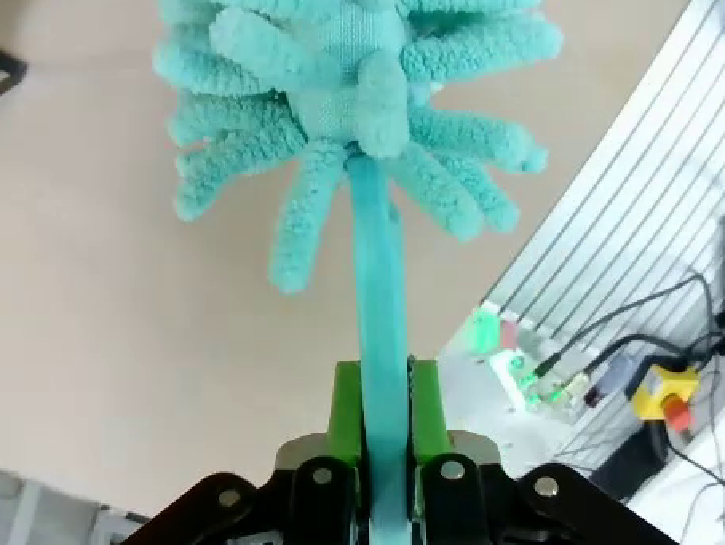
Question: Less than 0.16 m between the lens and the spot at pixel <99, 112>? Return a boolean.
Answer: false

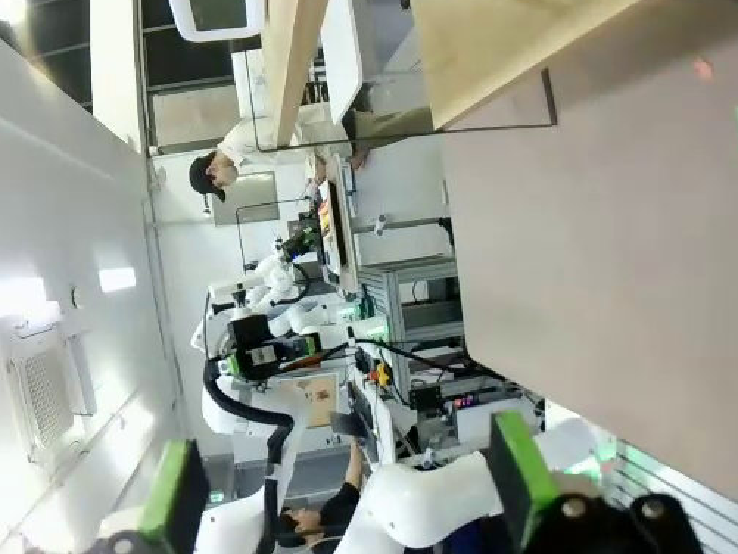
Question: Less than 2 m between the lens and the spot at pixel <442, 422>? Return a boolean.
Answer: false

